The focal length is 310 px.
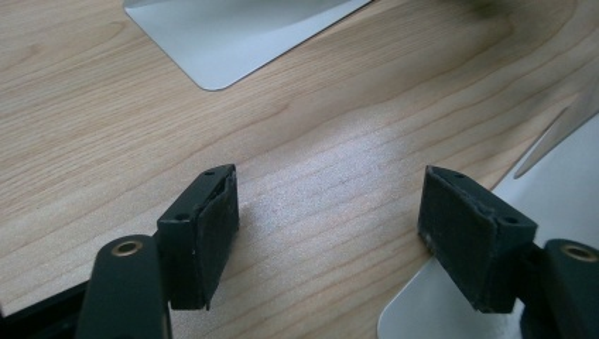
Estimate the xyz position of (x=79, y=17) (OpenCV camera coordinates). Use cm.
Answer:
(-11.9, -8.2, 16.4)

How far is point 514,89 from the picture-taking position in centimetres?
13.8

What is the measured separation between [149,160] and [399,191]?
0.096 meters

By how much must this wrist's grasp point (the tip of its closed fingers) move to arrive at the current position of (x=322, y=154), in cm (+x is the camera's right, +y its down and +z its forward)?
(-0.1, -1.3, 0.7)

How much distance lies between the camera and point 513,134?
12.5cm

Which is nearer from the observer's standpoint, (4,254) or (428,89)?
(4,254)

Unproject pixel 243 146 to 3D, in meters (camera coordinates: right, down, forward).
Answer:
(-0.023, -0.009, 0.123)

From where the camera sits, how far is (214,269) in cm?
7.1

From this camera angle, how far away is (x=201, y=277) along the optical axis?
2.52 inches

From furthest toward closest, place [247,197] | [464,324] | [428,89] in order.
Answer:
1. [428,89]
2. [247,197]
3. [464,324]

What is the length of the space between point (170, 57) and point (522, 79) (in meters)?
0.167

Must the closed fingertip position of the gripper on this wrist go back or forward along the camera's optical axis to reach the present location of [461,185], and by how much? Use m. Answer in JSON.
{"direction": "back", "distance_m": 0.033}

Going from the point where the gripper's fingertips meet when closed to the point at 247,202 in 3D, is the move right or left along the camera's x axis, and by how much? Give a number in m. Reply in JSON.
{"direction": "left", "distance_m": 0.028}

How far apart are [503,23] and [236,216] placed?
17.1 centimetres

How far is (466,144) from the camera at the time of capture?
0.123 m

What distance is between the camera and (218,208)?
74 millimetres

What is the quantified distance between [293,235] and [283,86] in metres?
0.069

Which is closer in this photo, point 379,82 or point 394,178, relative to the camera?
point 394,178

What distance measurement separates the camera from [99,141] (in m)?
0.123

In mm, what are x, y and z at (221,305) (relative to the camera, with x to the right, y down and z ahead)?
(-24, 42, 93)

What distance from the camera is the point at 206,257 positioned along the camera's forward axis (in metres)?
0.067

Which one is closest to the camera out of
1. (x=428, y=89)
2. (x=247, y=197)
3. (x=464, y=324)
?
(x=464, y=324)

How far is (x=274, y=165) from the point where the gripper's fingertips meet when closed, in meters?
0.022

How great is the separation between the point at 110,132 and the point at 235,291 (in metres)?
0.084

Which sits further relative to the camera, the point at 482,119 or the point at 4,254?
the point at 482,119

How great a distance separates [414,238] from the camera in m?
0.104

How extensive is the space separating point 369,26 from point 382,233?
112 mm
